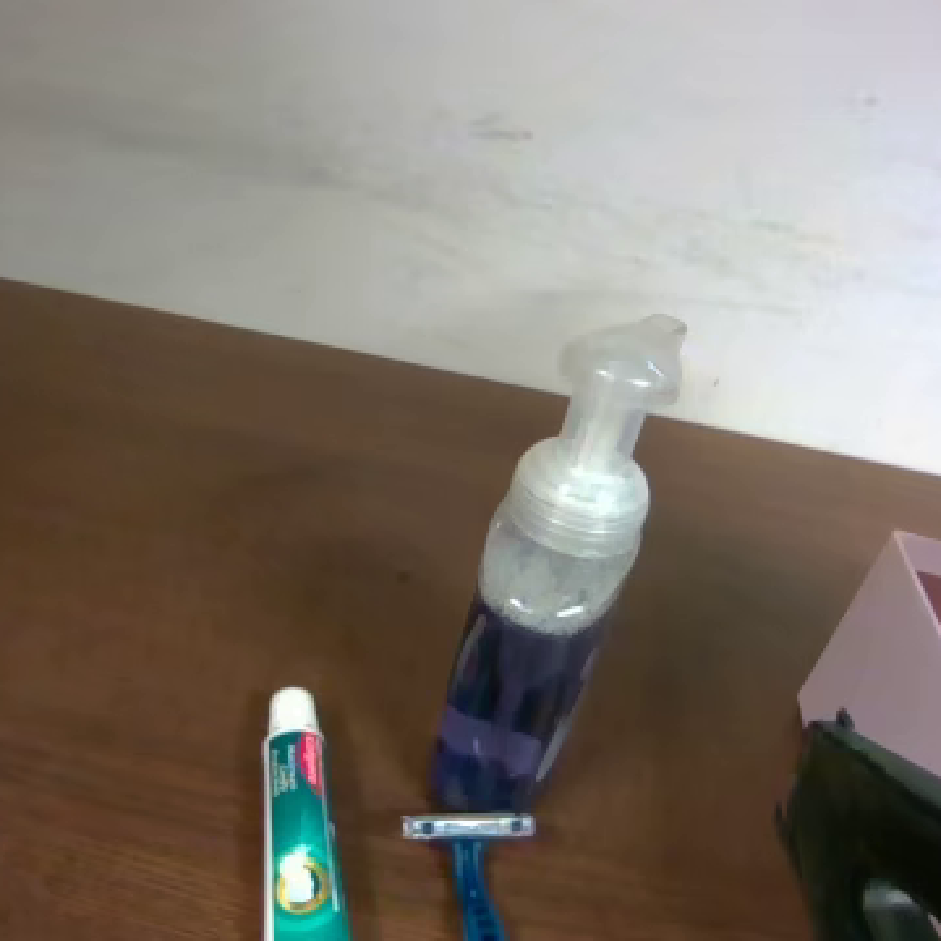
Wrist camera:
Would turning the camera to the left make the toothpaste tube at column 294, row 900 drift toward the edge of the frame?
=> No
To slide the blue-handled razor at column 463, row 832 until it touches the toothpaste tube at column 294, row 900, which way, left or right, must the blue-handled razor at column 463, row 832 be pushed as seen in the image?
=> Left
